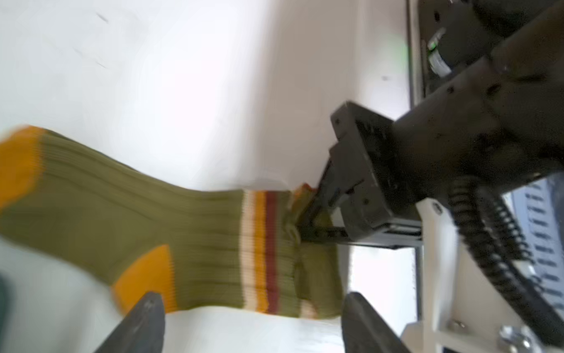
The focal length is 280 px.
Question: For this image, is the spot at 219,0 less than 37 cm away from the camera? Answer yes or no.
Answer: yes

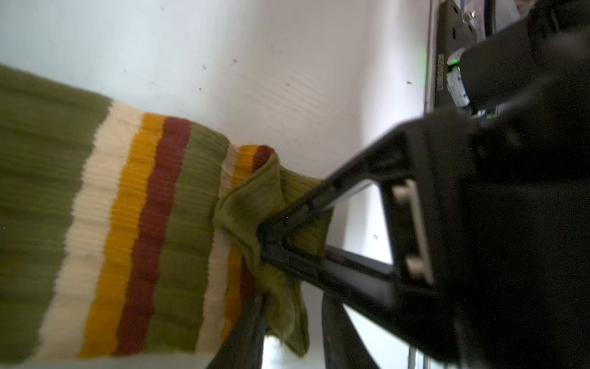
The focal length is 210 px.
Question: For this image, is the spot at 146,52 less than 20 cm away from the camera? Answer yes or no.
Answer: yes

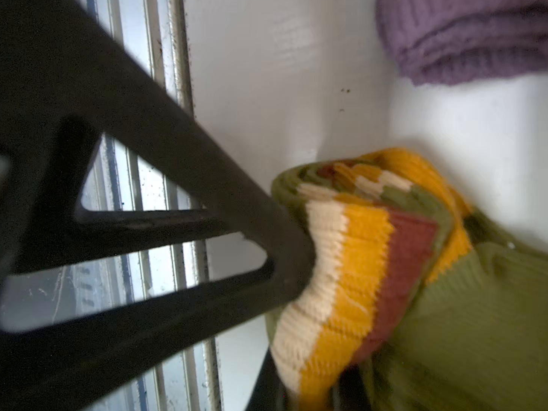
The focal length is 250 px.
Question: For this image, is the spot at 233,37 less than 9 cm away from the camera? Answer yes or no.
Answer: no

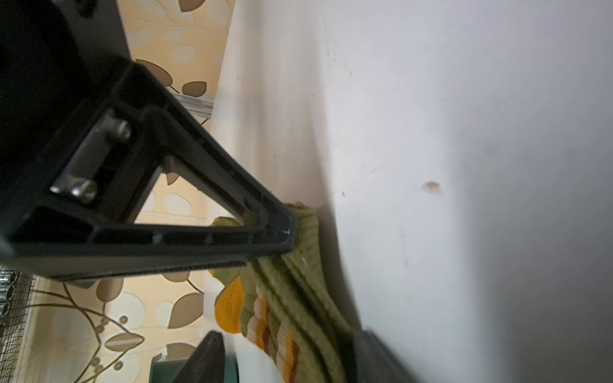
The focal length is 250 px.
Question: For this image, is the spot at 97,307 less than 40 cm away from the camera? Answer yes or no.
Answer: no

